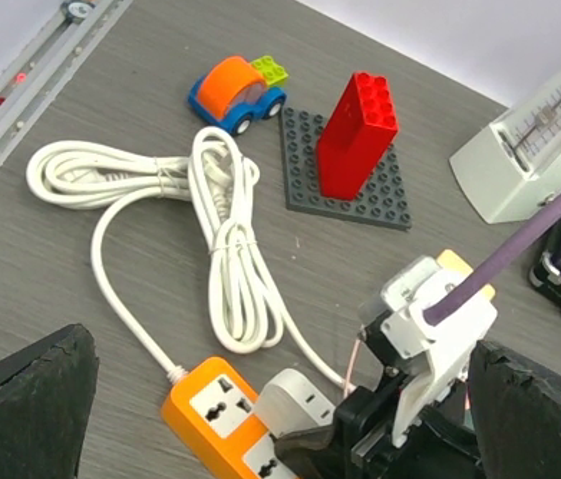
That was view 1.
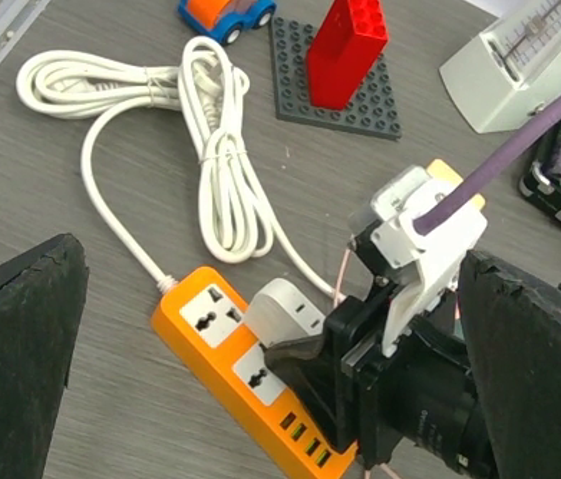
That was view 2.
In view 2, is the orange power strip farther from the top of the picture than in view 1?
No
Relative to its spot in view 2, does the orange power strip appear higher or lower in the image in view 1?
Lower
